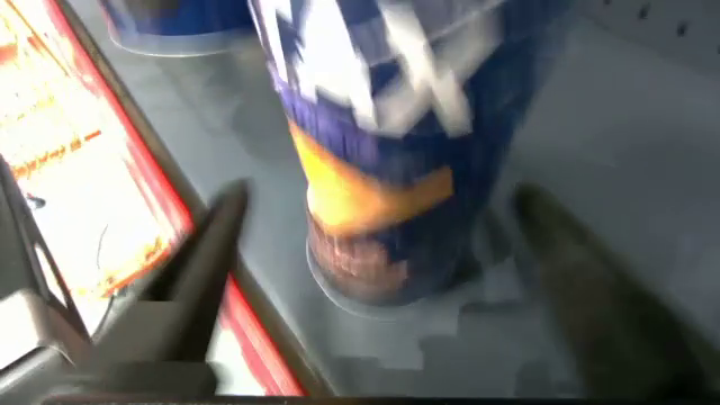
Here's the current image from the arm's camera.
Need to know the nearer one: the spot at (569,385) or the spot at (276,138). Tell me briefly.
The spot at (569,385) is closer to the camera.
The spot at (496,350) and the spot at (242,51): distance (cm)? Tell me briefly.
About 25 centimetres, straight-line.
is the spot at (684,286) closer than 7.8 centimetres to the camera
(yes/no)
no
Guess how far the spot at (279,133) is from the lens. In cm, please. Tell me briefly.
I'd estimate 22 centimetres.
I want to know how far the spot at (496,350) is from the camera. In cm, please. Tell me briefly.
Estimated at 15 centimetres.
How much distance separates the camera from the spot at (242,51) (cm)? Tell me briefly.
Its depth is about 26 centimetres.
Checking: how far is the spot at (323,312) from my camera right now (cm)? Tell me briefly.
16 centimetres, roughly.
